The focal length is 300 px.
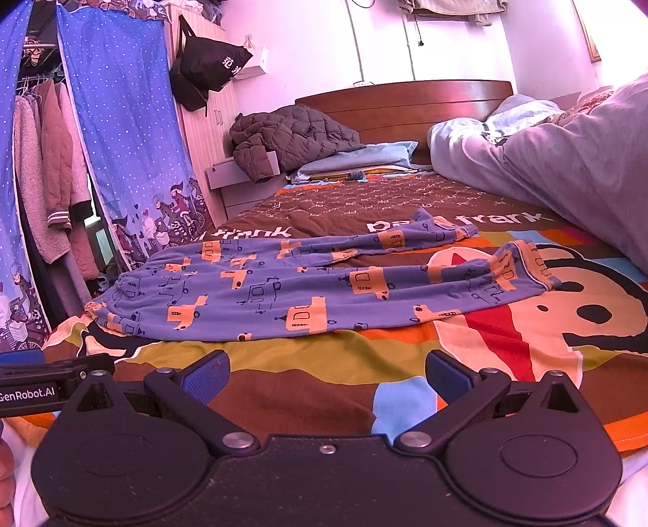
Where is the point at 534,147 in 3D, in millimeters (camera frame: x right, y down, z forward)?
(460, -295, 513)

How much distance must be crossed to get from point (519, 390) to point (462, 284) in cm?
27.7

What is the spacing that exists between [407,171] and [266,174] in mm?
708

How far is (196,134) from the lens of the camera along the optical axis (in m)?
1.42

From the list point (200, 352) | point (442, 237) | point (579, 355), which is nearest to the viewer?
point (579, 355)

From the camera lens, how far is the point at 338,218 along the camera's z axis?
28.39 inches

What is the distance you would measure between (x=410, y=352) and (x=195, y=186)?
4.558 ft

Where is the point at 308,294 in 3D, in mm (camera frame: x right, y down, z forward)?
(-25, 18, 369)

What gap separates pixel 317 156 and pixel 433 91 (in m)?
0.91

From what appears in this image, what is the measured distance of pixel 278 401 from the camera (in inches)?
7.65

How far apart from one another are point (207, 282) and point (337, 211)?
1.577ft

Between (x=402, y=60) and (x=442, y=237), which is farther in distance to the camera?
(x=402, y=60)

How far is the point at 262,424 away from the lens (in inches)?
7.12

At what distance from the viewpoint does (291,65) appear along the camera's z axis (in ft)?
5.61

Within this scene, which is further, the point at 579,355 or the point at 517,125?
the point at 517,125

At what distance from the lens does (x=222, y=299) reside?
38.7 centimetres

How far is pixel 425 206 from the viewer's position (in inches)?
28.40

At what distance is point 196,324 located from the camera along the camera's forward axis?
13.11 inches

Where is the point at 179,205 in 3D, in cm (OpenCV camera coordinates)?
(-63.6, -31.8, 115.5)

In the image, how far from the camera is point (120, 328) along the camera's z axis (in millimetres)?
319

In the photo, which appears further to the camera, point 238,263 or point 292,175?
point 292,175

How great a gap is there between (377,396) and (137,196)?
115.5 cm

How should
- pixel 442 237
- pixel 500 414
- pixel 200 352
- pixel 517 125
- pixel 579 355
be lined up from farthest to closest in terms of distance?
1. pixel 517 125
2. pixel 442 237
3. pixel 200 352
4. pixel 579 355
5. pixel 500 414
